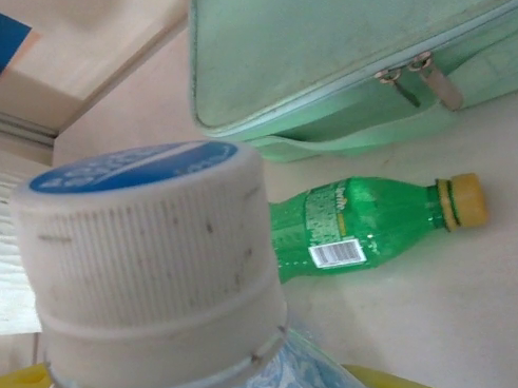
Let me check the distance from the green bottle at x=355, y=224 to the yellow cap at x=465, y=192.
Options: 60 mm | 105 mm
60 mm
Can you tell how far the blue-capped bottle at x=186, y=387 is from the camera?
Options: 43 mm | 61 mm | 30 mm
61 mm
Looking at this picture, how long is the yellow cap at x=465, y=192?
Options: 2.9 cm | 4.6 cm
2.9 cm
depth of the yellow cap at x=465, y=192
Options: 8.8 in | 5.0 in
8.8 in
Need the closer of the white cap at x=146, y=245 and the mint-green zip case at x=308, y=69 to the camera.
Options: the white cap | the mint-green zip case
the white cap
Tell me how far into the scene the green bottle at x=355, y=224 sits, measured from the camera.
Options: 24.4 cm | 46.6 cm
24.4 cm
